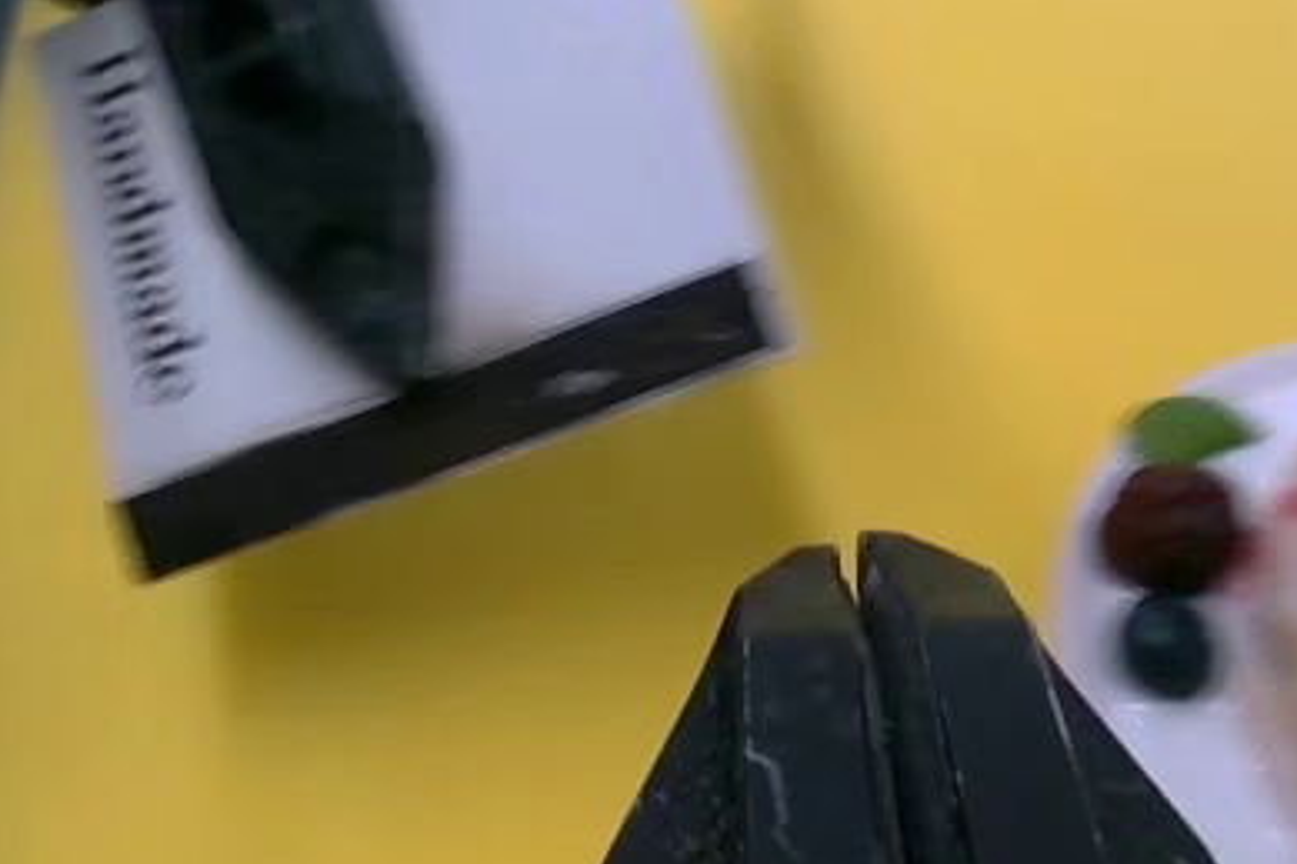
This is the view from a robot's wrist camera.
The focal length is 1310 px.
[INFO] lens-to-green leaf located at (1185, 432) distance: 19.5 centimeters
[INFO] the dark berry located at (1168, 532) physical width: 1.9 centimeters
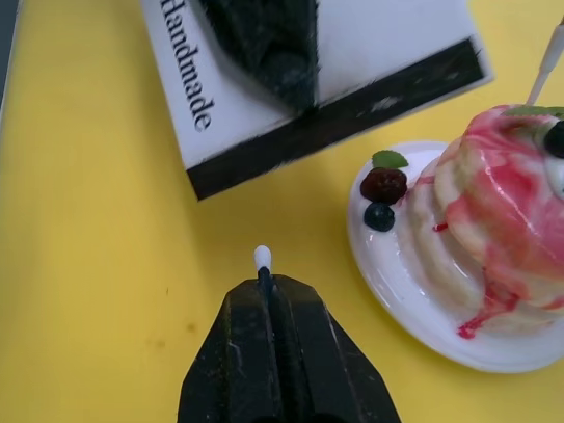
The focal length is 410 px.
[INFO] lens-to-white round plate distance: 16.9 centimeters
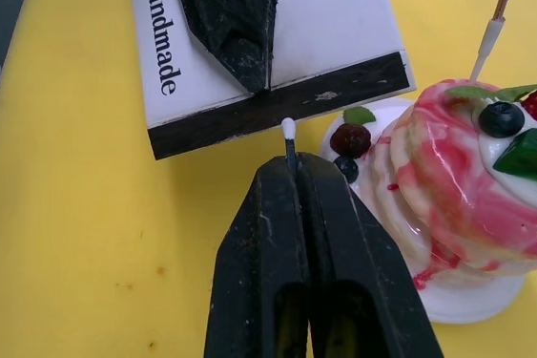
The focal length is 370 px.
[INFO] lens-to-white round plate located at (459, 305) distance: 17.0 centimeters
